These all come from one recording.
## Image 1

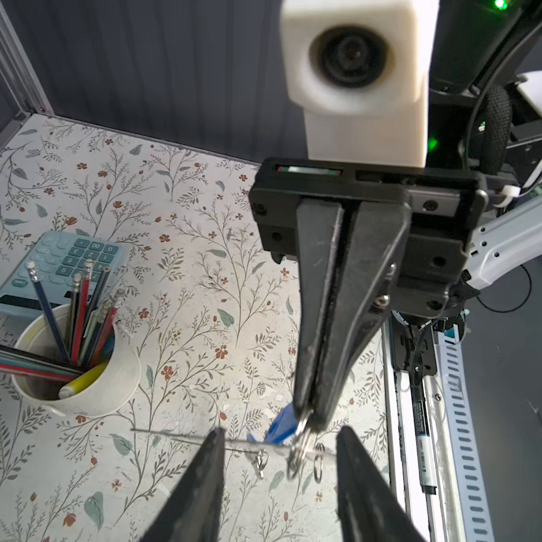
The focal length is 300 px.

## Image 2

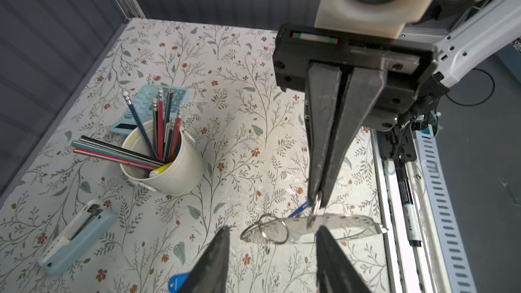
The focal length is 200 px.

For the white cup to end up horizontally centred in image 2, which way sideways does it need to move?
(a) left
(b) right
b
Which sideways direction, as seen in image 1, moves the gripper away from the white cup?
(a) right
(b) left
a
